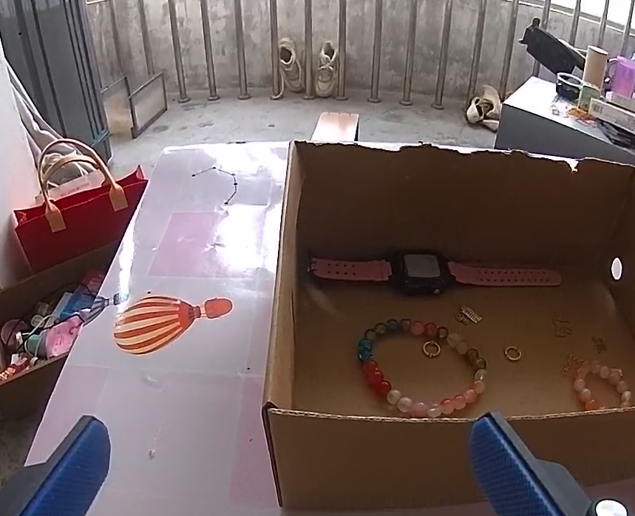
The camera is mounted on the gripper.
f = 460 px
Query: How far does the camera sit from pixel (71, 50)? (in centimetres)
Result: 113.7 centimetres.
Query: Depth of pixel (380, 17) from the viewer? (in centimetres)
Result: 172.0 centimetres.
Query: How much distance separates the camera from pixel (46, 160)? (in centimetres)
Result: 98.2 centimetres.
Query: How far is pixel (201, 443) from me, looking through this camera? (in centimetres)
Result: 25.6 centimetres.
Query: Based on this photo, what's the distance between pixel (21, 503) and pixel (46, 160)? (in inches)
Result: 45.3 inches.
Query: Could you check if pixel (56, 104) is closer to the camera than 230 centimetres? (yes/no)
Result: Yes.
